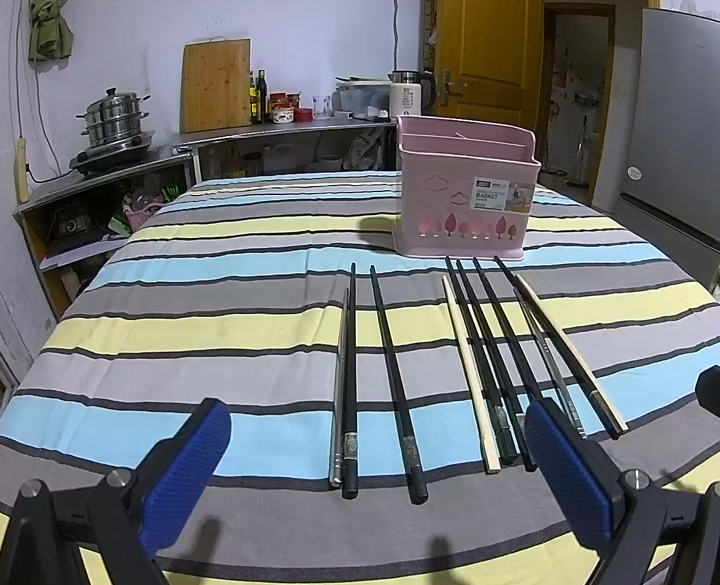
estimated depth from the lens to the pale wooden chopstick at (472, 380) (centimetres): 22.4
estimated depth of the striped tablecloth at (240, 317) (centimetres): 28.4
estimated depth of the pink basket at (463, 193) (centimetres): 33.8
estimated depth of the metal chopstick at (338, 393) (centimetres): 21.7
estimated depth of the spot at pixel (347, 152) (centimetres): 175.5
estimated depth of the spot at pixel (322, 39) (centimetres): 148.5
